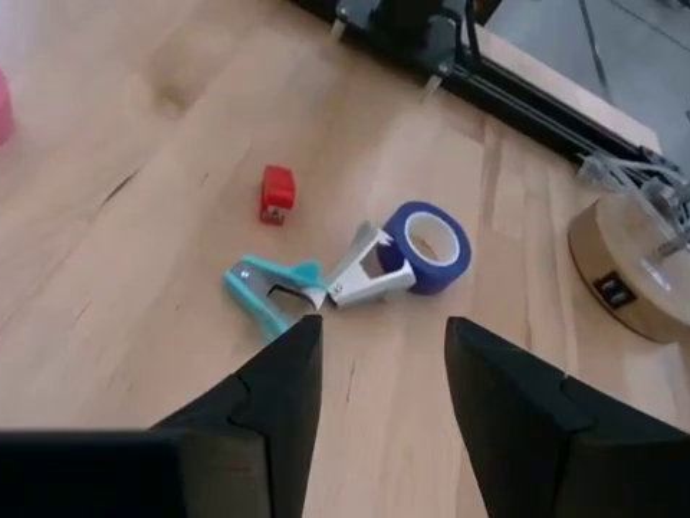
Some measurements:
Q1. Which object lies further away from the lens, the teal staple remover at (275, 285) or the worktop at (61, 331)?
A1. the teal staple remover

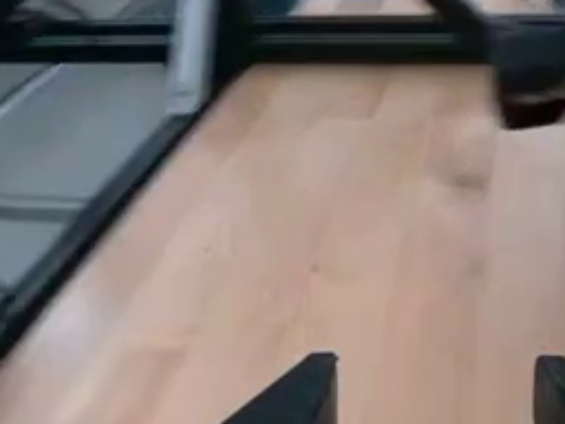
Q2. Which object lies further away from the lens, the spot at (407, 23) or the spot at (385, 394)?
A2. the spot at (407, 23)

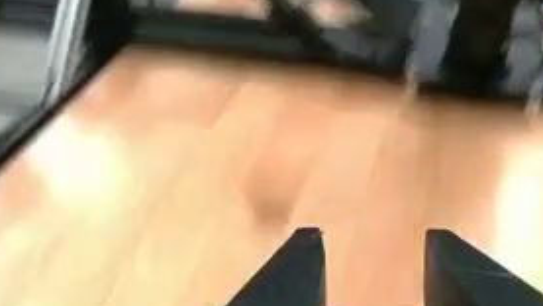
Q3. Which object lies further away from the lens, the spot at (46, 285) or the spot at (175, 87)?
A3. the spot at (175, 87)

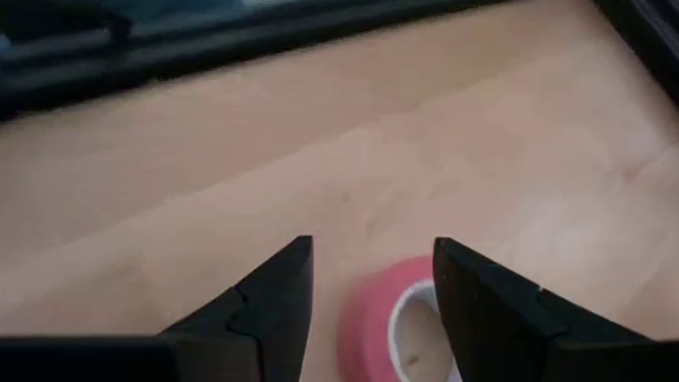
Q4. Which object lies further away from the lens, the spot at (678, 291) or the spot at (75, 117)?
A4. the spot at (678, 291)

